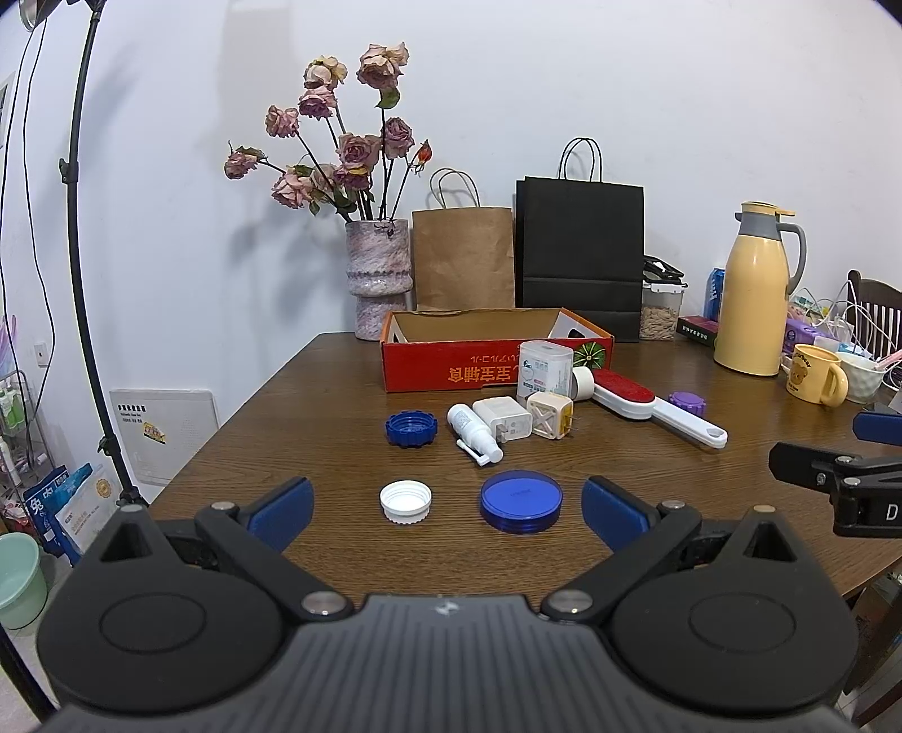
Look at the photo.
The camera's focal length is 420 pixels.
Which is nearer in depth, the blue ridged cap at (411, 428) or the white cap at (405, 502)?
The white cap sits closer.
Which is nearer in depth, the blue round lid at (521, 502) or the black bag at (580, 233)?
The blue round lid sits closer.
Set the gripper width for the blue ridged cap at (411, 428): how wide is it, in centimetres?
Just about 5.4 cm.
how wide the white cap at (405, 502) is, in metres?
Approximately 0.039 m.
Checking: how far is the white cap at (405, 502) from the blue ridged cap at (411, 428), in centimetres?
Estimated: 12.9 cm.
